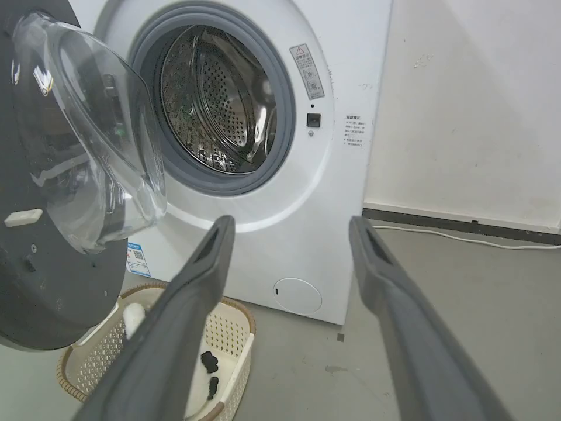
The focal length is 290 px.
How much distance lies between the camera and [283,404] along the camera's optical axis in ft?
1.78

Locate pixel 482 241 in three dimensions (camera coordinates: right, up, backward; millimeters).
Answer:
(691, -104, -962)

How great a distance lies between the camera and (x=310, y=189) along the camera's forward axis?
0.52 m

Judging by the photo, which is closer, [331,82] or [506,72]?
[331,82]

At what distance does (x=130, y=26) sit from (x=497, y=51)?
2.925 ft

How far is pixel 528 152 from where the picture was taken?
0.83 metres

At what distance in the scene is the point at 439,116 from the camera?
0.86m

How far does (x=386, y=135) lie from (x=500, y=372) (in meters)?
0.70

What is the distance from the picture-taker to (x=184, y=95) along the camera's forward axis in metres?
0.64

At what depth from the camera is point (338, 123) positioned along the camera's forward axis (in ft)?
1.44

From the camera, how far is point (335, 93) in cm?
42.0

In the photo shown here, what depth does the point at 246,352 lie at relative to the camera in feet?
1.49

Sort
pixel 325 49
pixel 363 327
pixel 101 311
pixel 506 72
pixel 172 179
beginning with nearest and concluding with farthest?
pixel 101 311
pixel 325 49
pixel 172 179
pixel 363 327
pixel 506 72

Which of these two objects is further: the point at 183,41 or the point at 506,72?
the point at 506,72

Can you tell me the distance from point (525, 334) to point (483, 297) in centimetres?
12.2

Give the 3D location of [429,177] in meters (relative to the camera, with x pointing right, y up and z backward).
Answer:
(0.505, 0.113, -0.962)

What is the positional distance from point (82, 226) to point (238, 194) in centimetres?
32.4

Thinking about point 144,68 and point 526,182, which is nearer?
point 144,68

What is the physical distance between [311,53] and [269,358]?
0.59 meters

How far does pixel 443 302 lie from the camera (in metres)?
0.75

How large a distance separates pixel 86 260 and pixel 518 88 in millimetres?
1060

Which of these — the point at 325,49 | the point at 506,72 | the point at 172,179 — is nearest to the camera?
the point at 325,49

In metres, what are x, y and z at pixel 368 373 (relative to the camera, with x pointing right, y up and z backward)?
(0.183, -0.338, -0.592)
